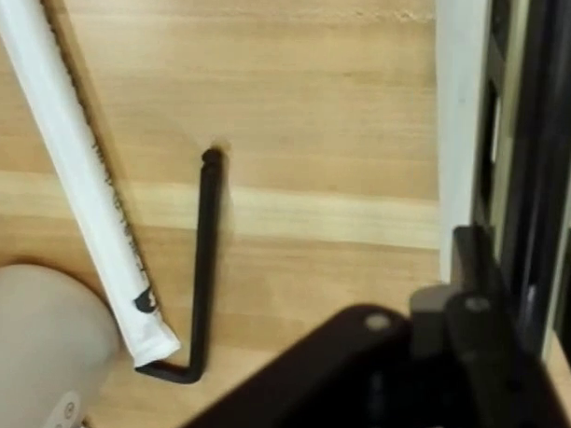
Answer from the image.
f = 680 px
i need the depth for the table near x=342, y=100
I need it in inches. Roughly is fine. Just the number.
11
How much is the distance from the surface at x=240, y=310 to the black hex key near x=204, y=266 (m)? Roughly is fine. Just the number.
0.04
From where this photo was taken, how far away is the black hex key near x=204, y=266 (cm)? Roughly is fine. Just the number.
35
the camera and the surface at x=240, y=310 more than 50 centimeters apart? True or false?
false
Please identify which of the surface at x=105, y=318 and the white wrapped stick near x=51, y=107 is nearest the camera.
white wrapped stick near x=51, y=107
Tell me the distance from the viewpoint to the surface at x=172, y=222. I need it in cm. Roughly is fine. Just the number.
35
